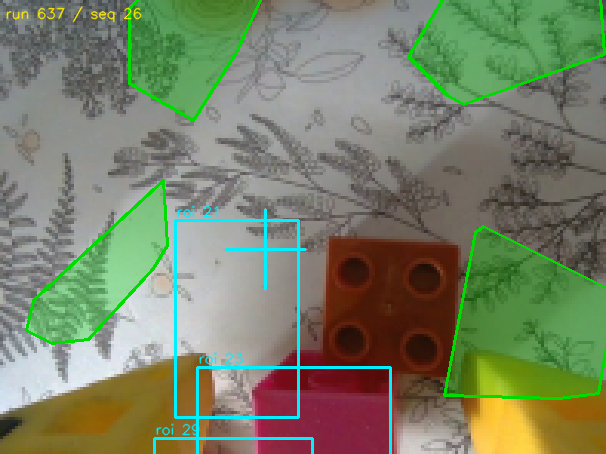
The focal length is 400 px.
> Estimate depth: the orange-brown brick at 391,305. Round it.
I'd estimate 9 cm.
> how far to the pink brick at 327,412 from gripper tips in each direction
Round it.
The fingertips need to go 0 cm left, 0 cm down and 1 cm back.
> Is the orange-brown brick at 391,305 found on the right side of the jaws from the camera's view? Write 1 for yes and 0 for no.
1
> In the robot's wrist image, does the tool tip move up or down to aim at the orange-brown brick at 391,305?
Shift up.
